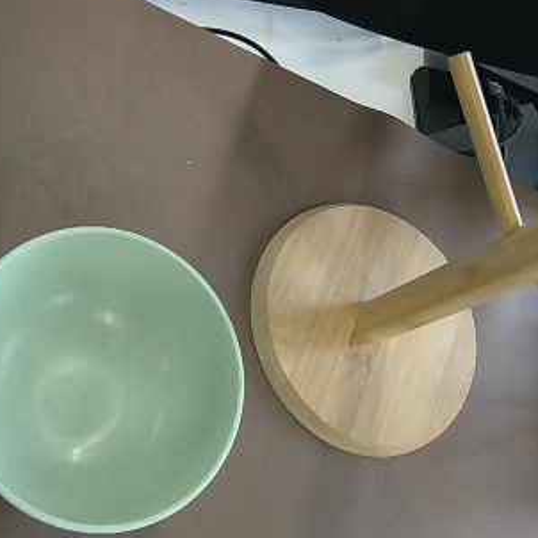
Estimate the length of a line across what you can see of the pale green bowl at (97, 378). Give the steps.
Real size ≈ 13.2 cm
Opposite edges: (95, 228), (95, 531)
Size in pixels = 531 - 228 = 303 px
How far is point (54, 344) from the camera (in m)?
0.400
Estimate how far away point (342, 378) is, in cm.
46.1
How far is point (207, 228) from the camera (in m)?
0.473
